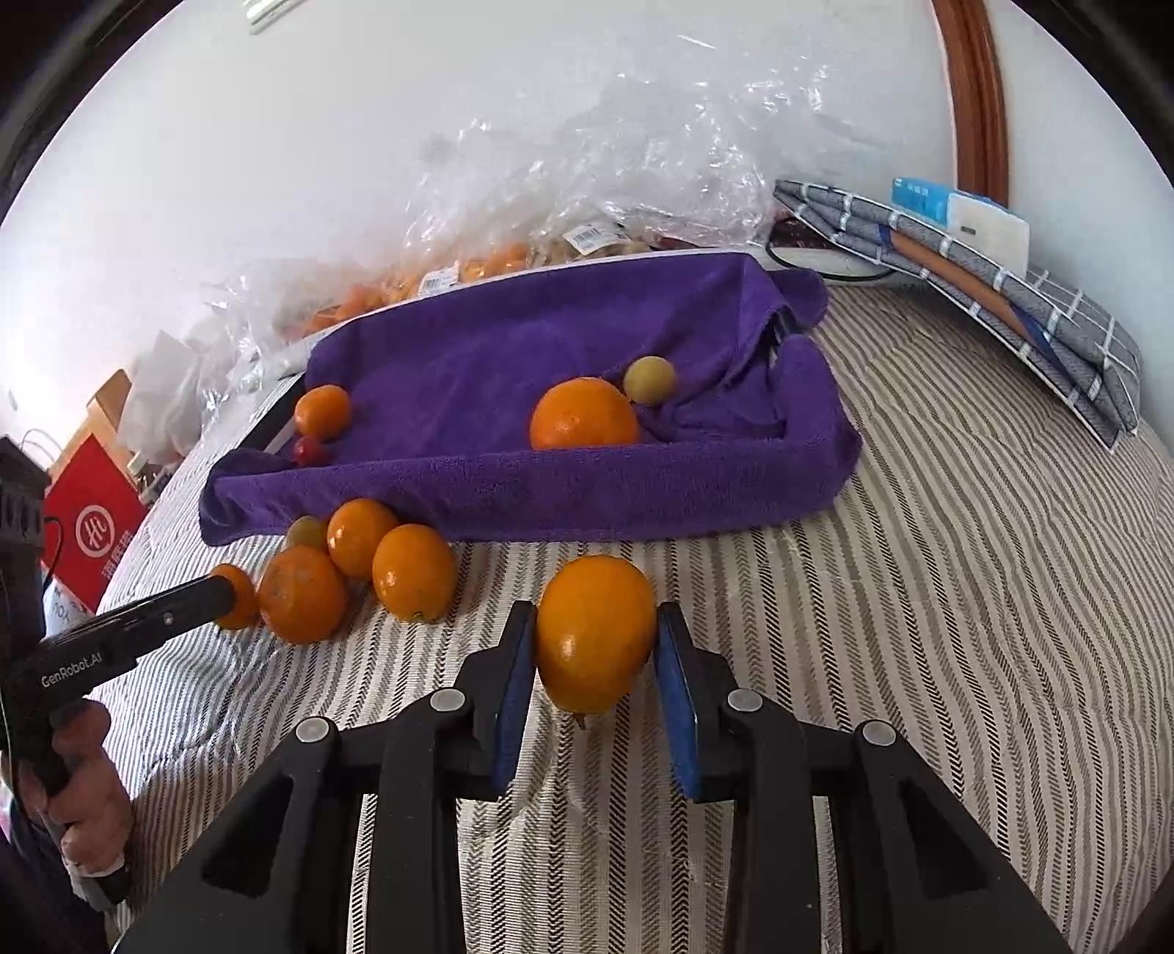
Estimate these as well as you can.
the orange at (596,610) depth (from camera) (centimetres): 10.6
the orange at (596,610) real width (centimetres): 3.0
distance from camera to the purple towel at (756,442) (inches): 5.2
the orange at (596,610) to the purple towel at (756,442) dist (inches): 2.8
